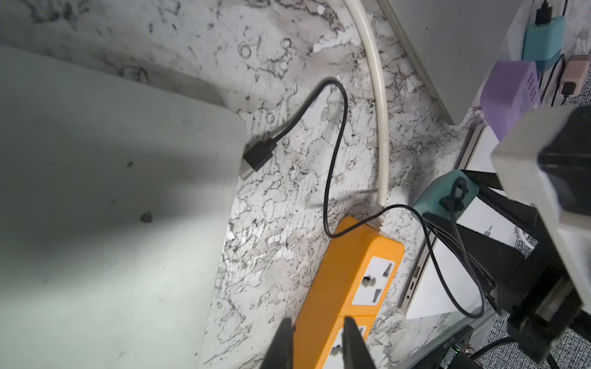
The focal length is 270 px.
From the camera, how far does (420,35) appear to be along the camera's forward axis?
16.6 centimetres

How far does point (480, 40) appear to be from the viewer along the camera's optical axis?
0.209 m

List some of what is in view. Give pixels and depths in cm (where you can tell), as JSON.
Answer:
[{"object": "plug", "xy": [259, 153], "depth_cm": 13.5}, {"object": "white cord", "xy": [375, 79]}]

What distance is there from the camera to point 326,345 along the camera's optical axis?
171 millimetres

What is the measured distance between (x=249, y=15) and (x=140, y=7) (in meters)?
0.041

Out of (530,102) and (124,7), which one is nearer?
(124,7)

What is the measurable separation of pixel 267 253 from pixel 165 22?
11.7cm

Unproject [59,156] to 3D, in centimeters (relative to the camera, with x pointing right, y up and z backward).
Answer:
(-7.2, 0.8, -8.6)

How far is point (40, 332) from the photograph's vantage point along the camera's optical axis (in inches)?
3.89

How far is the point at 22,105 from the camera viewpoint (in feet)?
0.258

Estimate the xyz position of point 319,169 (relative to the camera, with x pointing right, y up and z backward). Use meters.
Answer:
(0.015, 0.009, -0.167)

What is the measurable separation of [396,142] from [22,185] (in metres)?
0.203

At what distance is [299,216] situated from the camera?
0.169 m

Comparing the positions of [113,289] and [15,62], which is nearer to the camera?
[15,62]

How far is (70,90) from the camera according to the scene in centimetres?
8.3

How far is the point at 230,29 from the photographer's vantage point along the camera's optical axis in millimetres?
114

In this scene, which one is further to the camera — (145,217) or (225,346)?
(225,346)
